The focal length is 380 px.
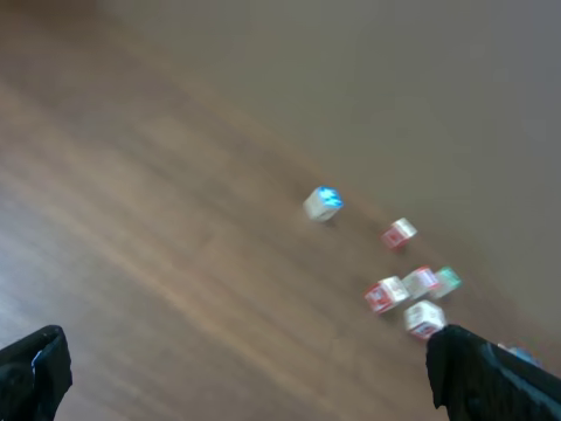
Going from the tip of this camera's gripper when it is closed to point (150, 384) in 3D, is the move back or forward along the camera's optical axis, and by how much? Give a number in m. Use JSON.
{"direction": "forward", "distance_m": 0.169}

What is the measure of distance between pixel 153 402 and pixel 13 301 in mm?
120

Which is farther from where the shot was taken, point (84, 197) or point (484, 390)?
point (84, 197)

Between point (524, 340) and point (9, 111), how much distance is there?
75.5cm

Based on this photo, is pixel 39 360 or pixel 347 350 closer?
pixel 39 360

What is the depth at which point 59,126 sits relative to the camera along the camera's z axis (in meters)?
0.379

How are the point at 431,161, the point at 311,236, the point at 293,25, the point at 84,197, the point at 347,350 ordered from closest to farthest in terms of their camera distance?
1. the point at 84,197
2. the point at 347,350
3. the point at 311,236
4. the point at 293,25
5. the point at 431,161

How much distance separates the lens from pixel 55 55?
453 mm

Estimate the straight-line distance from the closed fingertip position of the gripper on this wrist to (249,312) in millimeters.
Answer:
268

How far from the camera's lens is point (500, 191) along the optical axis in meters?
0.579

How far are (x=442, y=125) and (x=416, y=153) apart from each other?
0.053m

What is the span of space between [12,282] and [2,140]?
0.150 meters

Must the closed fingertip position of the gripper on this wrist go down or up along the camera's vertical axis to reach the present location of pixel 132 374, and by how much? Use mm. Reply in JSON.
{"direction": "down", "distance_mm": 83}

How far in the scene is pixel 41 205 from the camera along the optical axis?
30.9 cm

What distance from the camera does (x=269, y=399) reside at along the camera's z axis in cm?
30.7

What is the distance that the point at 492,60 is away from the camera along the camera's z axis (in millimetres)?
500

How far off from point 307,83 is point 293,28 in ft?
0.259

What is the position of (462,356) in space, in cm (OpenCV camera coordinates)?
(4.1, 3.3, 8.7)

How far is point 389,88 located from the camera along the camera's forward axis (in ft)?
1.800

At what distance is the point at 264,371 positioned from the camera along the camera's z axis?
321 millimetres

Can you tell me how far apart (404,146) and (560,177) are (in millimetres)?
211

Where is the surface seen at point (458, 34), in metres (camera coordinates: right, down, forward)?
(0.226, -0.224, 0.495)

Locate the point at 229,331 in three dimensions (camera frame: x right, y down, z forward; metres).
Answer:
(-0.045, 0.106, 0.329)

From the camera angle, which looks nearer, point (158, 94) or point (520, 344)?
point (158, 94)

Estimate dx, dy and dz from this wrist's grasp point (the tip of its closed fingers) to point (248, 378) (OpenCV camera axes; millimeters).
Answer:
(-20, 104, 214)

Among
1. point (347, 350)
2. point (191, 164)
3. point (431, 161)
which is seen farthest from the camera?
point (431, 161)

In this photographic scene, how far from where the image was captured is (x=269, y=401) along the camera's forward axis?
1.005 feet
